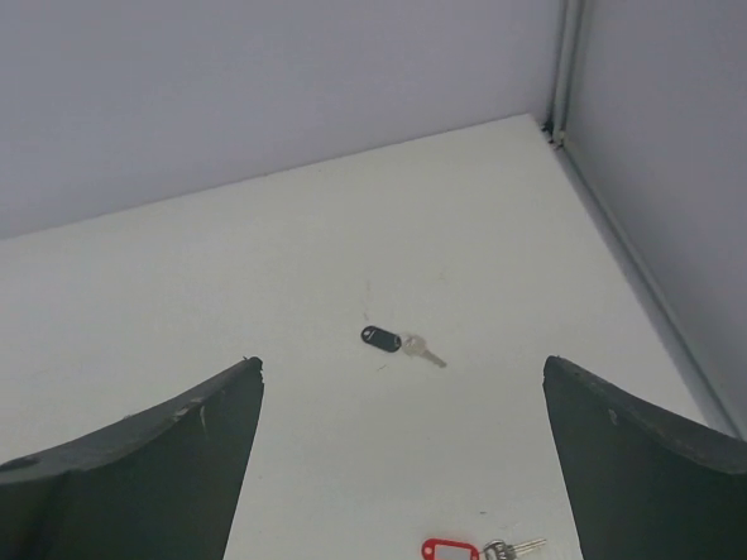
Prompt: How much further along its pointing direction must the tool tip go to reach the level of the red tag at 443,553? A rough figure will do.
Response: 1 in

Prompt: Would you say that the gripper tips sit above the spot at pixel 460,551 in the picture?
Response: yes

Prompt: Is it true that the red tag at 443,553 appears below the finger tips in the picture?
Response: yes

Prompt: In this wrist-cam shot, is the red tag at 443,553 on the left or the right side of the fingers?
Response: right

